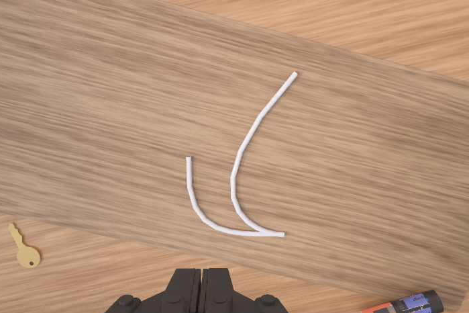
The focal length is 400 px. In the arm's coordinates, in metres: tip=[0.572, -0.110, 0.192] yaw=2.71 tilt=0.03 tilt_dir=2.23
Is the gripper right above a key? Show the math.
Key: at (25, 249)
Spot straight below the gripper: (208, 159)
Gap right in the image: about -0.171 m
Gap up in the image: about -0.082 m
Image right, in the arm's axes = (cos(yaw), sin(yaw)) = (cos(2.71), sin(2.71)) = (-0.908, 0.418)
Image up, in the arm's axes = (-sin(yaw), cos(yaw)) = (-0.418, -0.908)
Move = gap right * image right + gap up * image up = -0.171 * (-0.908, 0.418) + (-0.082) * (-0.418, -0.908) = (0.190, 0.003) m
Goal = tip + move = (0.572, -0.110) + (0.190, 0.003) = (0.762, -0.107) m
Length of the move = sqrt(0.190^2 + 0.003^2) = 0.190 m
Lined up (within 0.02 m)? 0.190 >= 0.02, so no
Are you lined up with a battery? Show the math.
Battery: at (405, 309)
Spot straight below the gripper: (208, 159)
Gap right in the image: about 0.178 m
Gap up in the image: about -0.140 m
Image right, in the arm's axes = (cos(yaw), sin(yaw)) = (cos(2.71), sin(2.71)) = (-0.908, 0.418)
Image up, in the arm's axes = (-sin(yaw), cos(yaw)) = (-0.418, -0.908)
Move = gap right * image right + gap up * image up = 0.178 * (-0.908, 0.418) + (-0.140) * (-0.418, -0.908) = (-0.103, 0.202) m
Goal = tip + move = (0.572, -0.110) + (-0.103, 0.202) = (0.469, 0.092) m
Length of the move = sqrt((-0.103)^2 + 0.202^2) = 0.227 m
Lined up (within 0.02 m)? 0.227 >= 0.02, so no
